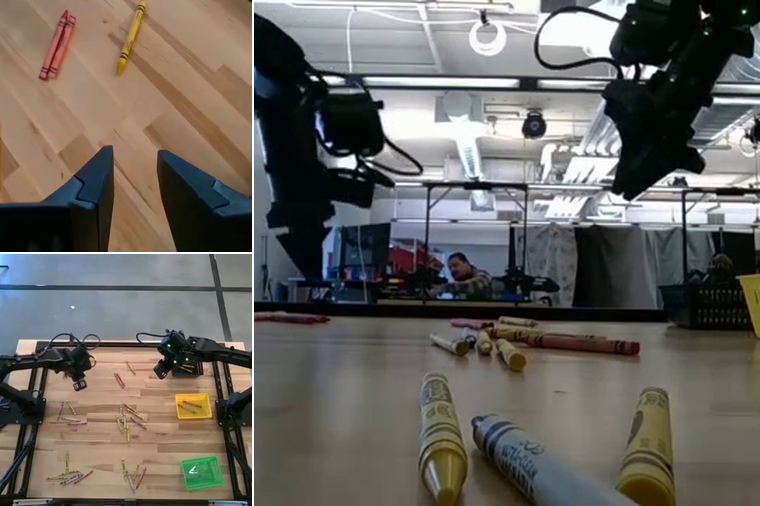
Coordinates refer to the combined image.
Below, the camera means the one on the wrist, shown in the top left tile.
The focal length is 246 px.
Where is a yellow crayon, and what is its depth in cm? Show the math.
Pixel: (130, 36)
Edge pixels: (117, 74), (144, 0)
Size in the image = √((144 − 117)² + (74 − 0)²) = 79 px
Real size ≈ 9.1 cm
Depth = focal length × real size ÷ size in the image = 246 × 9.1 ÷ 79 = 28.3 cm
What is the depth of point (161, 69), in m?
0.28
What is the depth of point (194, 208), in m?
0.07
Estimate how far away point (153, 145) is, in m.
0.26
